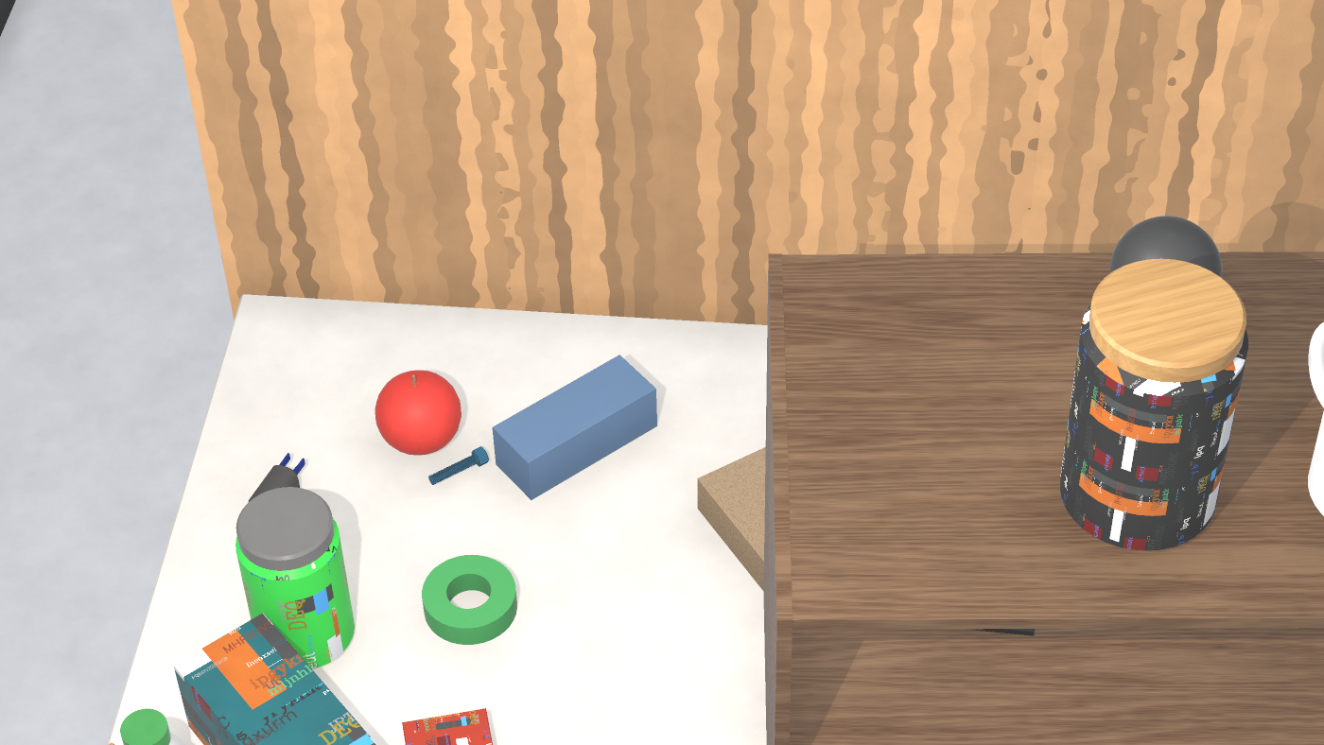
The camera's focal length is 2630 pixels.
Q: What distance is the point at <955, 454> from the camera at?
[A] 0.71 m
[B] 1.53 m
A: [B]
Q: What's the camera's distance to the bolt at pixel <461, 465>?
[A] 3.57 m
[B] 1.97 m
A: [B]
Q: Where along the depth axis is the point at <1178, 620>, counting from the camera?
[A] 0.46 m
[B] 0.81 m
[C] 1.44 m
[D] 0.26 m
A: [C]
